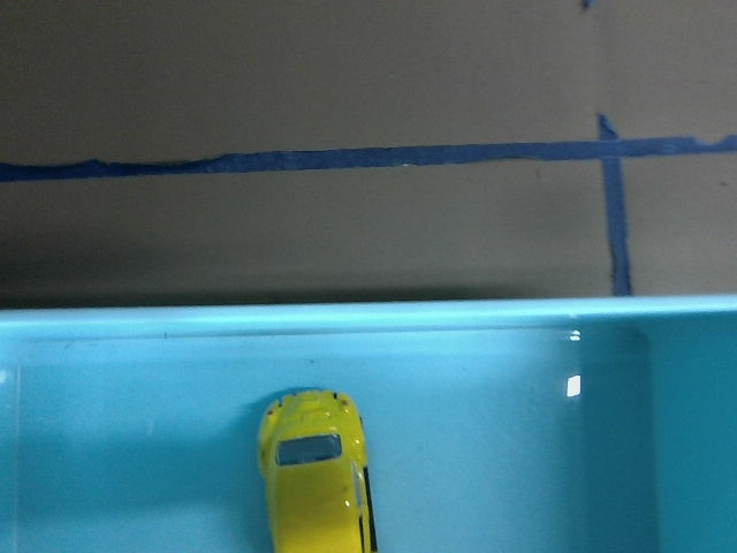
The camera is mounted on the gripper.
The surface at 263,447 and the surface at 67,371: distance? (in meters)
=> My estimate is 0.104 m.
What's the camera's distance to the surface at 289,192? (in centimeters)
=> 26.4 cm.
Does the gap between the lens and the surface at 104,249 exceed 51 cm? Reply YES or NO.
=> NO
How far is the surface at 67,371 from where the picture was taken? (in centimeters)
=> 25.1 cm from the camera.
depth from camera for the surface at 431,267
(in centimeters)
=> 26.4 cm or so.
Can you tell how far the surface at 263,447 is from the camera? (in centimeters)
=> I'd estimate 22.9 cm.
